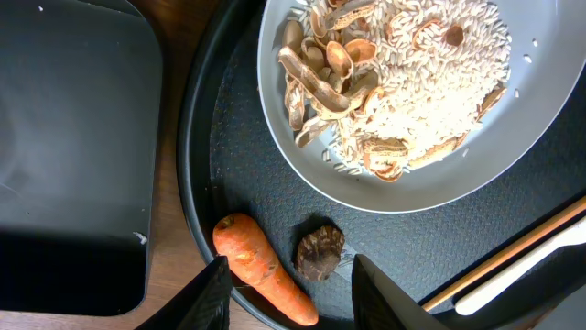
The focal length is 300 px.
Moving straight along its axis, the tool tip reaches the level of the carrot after 8.1 cm.
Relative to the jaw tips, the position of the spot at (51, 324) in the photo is lower.
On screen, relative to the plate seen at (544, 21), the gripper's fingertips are lower.
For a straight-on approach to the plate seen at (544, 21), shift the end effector 14.4 cm right and 7.2 cm up.
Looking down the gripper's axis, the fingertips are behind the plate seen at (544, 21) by 11.7 cm.
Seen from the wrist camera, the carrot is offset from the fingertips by 3.3 cm left.
